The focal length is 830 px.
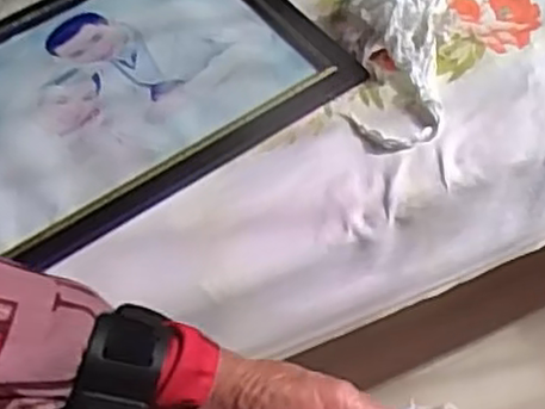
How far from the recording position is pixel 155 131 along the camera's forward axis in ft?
3.619

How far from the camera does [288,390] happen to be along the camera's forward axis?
426 millimetres

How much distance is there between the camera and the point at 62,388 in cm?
41.5

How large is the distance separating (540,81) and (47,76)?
676mm

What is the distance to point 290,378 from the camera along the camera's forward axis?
1.405ft

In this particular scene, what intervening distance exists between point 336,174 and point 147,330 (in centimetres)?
57.4

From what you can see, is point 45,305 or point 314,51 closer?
point 45,305

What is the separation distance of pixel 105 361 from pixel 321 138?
2.047 feet

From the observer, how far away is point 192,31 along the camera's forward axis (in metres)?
1.184

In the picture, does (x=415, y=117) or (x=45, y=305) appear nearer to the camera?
(x=45, y=305)

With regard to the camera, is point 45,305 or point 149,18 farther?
point 149,18

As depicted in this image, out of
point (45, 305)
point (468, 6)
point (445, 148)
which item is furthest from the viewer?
point (468, 6)

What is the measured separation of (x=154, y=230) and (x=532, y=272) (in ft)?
1.572

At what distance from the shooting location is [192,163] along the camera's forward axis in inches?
41.59

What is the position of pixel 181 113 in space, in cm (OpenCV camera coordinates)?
(-10.7, -11.6, 111.1)

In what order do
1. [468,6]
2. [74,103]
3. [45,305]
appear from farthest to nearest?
[74,103]
[468,6]
[45,305]

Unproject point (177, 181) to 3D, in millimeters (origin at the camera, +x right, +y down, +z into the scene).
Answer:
(-107, -28, 1055)

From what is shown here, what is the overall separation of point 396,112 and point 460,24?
0.521 ft

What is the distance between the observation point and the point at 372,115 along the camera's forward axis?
100.8 centimetres

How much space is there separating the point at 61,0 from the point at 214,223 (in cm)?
50.7

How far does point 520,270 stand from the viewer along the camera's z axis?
1058 millimetres

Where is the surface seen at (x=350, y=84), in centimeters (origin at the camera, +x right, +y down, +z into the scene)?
(9.7, -15.1, 104.6)

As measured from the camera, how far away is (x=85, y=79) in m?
1.209
